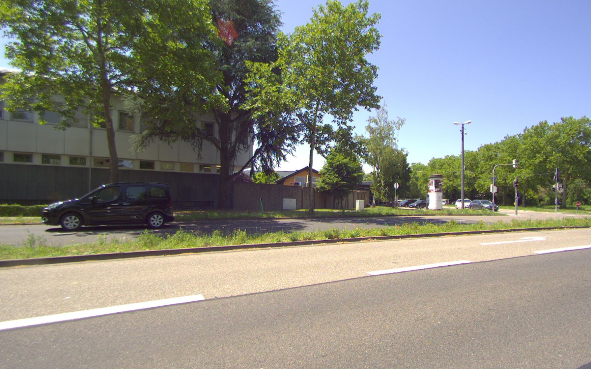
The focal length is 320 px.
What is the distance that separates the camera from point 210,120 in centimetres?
2760

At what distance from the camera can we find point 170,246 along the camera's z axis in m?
7.86

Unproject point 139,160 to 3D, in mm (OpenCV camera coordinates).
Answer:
(-12927, -1921, 27096)

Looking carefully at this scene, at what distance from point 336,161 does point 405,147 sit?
17030 millimetres

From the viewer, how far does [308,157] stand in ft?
66.8

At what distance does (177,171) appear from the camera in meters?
26.7

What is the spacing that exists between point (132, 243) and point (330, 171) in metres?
27.8

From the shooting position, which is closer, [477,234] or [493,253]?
[493,253]

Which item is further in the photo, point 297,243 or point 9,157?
point 9,157

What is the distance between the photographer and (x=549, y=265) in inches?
269

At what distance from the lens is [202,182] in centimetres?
2758

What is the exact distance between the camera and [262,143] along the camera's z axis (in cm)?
2520

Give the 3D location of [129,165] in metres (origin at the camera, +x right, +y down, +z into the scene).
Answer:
(-12.68, -1.41, 25.00)

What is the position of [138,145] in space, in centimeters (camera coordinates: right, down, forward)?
(-1039, -248, 2162)

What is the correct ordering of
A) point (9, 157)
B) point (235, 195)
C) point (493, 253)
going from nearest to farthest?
point (493, 253) → point (9, 157) → point (235, 195)

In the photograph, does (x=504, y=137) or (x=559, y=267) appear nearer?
(x=559, y=267)

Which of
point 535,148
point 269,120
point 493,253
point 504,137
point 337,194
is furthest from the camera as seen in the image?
point 504,137

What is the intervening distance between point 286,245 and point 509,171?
243 ft

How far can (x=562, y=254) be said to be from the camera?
26.8 ft

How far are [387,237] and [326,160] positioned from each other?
25074mm

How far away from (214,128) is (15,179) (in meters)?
13.8

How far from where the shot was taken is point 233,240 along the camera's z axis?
8782 millimetres

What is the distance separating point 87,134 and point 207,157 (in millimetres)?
8490
